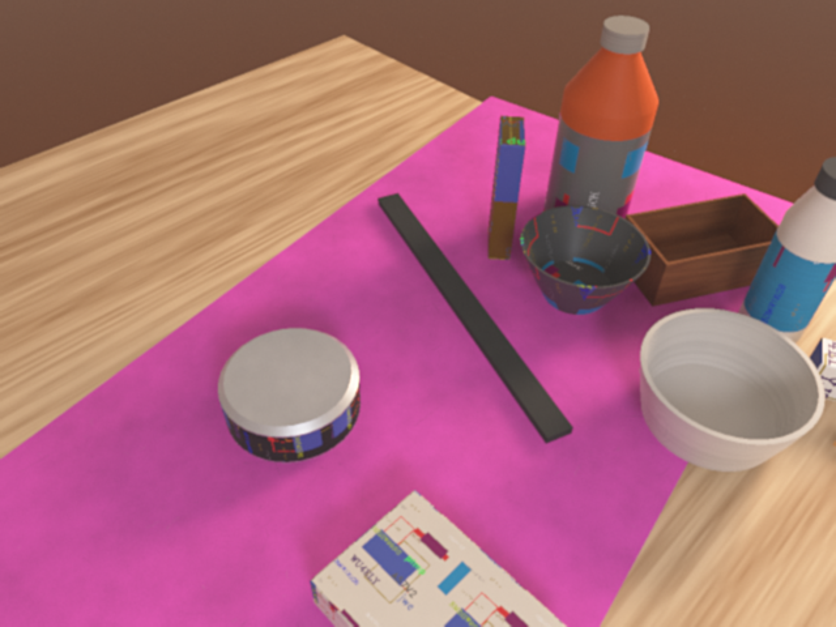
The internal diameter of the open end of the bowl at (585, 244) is 88 mm.
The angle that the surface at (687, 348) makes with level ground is 75 degrees.
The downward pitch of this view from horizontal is 45 degrees.
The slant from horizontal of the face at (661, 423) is 76 degrees.
